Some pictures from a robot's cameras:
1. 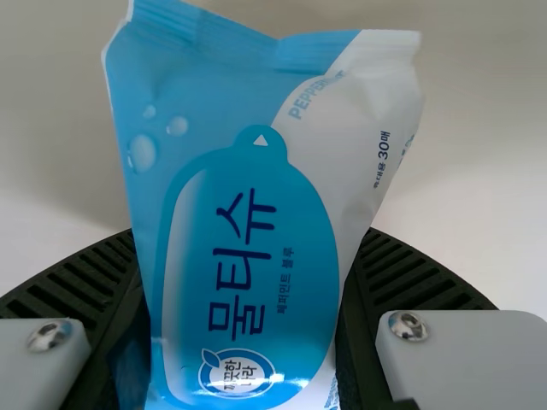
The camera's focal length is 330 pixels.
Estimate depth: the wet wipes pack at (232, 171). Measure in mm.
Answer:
77 millimetres.
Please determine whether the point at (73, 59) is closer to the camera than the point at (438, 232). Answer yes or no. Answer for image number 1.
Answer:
Yes.
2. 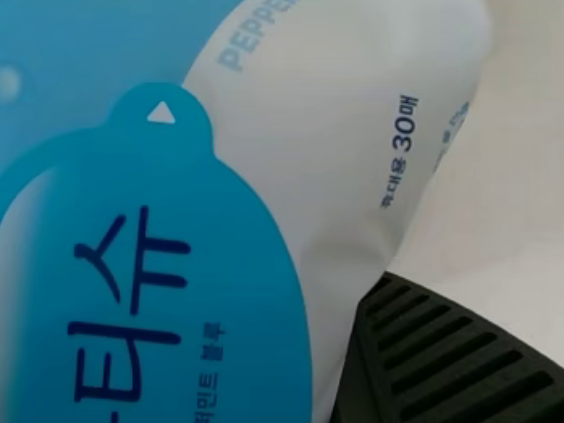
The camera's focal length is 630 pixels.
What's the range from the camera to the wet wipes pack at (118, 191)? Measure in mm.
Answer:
75 millimetres.
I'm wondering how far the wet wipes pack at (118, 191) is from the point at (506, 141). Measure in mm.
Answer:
90 millimetres.
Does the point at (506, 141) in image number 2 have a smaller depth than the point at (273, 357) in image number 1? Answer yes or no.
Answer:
No.
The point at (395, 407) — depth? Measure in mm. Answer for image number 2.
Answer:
84 millimetres.
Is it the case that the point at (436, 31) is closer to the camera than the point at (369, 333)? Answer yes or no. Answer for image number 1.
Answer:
No.
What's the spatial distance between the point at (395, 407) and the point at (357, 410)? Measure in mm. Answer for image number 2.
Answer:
5 millimetres.
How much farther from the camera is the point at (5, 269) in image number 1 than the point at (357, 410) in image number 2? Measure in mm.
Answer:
40 millimetres.
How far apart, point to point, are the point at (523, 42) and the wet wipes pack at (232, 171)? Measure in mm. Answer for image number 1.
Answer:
144 millimetres.
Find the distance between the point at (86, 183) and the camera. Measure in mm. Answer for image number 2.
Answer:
74 millimetres.
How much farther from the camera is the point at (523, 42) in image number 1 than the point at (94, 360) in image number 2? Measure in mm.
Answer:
62 millimetres.
